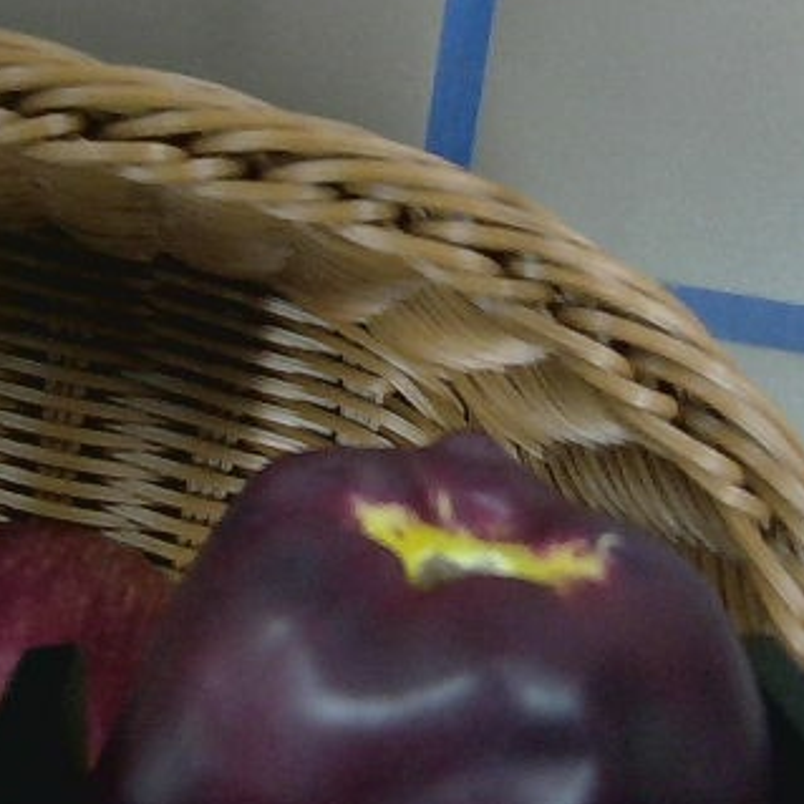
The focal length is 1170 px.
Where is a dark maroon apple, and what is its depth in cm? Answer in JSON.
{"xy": [417, 659], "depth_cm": 12.4}
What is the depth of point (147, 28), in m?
0.241
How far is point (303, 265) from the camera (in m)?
0.208
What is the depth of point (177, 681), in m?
0.133
